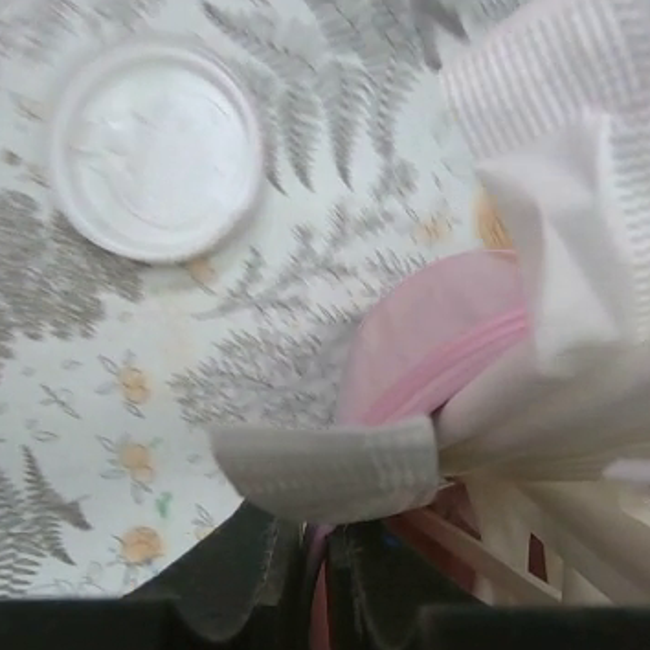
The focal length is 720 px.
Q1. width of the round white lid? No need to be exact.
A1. around 4 inches

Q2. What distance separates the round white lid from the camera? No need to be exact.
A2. around 12 inches

